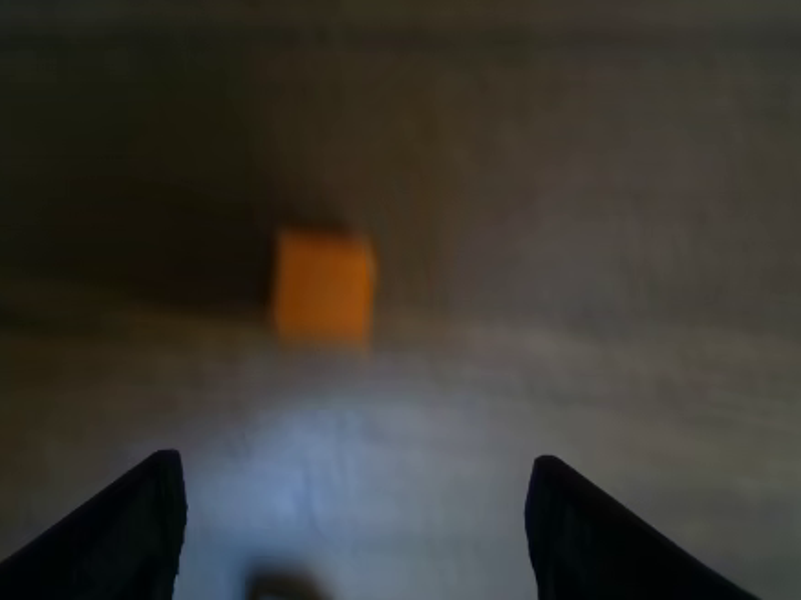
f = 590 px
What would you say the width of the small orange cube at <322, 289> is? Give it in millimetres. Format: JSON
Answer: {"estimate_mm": 28}
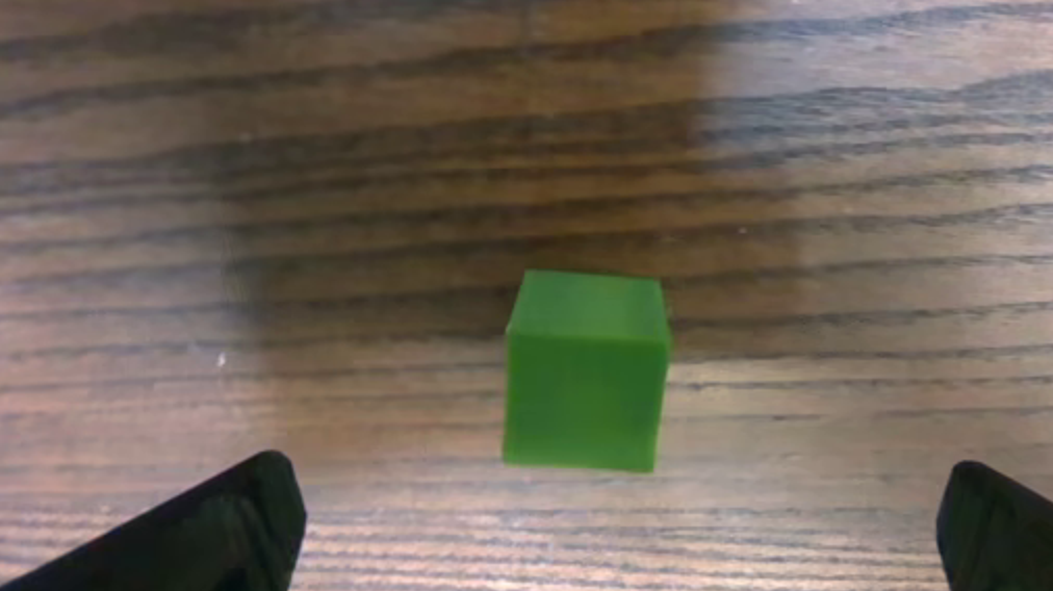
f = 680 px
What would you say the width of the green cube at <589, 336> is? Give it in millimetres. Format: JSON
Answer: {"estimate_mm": 25}
